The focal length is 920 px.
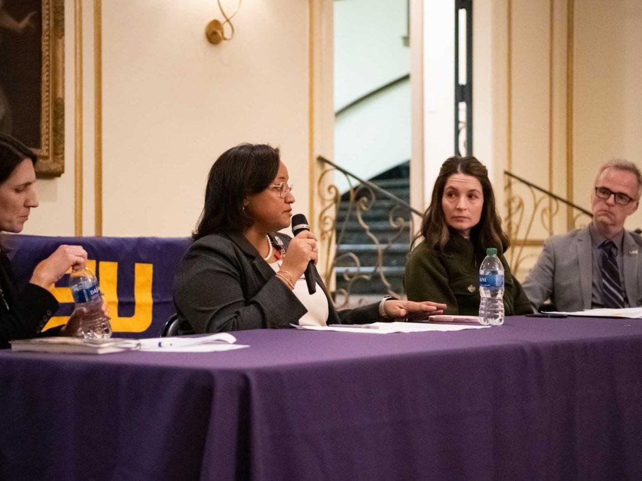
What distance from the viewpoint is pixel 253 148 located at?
9.15ft

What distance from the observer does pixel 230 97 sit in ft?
18.3

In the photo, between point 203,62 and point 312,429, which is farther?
point 203,62

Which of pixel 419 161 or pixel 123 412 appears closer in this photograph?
pixel 123 412

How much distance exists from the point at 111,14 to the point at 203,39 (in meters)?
0.67

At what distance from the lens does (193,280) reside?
2.50 m

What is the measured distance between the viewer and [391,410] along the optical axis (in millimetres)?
1714

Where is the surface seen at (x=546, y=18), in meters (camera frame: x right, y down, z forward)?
(1.87, -1.85, 7.71)

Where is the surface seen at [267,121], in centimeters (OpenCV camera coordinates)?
(-34, -75, 581)

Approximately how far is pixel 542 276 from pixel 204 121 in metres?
2.34

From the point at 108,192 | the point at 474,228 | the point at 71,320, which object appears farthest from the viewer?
the point at 108,192

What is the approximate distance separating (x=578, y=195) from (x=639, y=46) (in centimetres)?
130

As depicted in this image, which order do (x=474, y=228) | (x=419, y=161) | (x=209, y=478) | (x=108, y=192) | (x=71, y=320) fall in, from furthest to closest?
1. (x=419, y=161)
2. (x=108, y=192)
3. (x=474, y=228)
4. (x=71, y=320)
5. (x=209, y=478)

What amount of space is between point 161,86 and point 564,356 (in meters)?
3.60

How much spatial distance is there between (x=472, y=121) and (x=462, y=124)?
0.10 meters

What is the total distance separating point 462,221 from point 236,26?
2.80m

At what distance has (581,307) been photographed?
12.7 feet

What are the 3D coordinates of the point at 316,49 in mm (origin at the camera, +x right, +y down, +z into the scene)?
(-27, -1267, 6126)

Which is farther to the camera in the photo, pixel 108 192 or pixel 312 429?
pixel 108 192

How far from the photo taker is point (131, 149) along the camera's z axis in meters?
5.06

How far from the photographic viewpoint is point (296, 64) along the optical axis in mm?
6021

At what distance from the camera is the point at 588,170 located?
25.6 feet

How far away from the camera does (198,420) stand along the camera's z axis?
4.88ft
